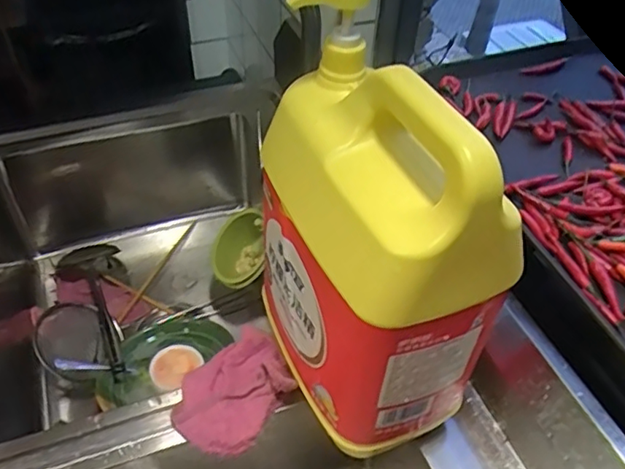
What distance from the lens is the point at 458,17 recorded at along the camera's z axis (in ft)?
3.709

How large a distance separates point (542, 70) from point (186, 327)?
0.594 meters

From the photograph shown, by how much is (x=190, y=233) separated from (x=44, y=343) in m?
0.302

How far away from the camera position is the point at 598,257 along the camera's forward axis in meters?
0.553

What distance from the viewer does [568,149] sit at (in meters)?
0.650

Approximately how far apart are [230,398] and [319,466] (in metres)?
0.246

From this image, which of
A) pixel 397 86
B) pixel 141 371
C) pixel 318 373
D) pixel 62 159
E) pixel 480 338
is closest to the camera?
pixel 397 86

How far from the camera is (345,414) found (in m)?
0.523

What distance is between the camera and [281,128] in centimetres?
48.3

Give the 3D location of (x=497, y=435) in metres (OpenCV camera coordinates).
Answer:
(0.185, 0.202, 0.595)

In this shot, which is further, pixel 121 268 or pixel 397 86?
pixel 121 268

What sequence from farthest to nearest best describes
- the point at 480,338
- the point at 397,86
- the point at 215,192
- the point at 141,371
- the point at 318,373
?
the point at 215,192 → the point at 141,371 → the point at 318,373 → the point at 480,338 → the point at 397,86

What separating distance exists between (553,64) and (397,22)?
0.211 metres

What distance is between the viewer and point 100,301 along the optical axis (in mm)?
935

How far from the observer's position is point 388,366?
44.4 cm

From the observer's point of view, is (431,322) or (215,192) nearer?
(431,322)

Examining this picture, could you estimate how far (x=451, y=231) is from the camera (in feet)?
1.195

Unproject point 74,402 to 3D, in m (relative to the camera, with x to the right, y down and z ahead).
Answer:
(-0.350, 0.246, 0.866)

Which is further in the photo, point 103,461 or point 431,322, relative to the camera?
point 103,461

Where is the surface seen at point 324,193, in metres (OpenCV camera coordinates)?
(0.009, -0.030, 0.435)

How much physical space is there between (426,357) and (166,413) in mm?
292

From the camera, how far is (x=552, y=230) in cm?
57.3

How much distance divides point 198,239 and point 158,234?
0.239 ft
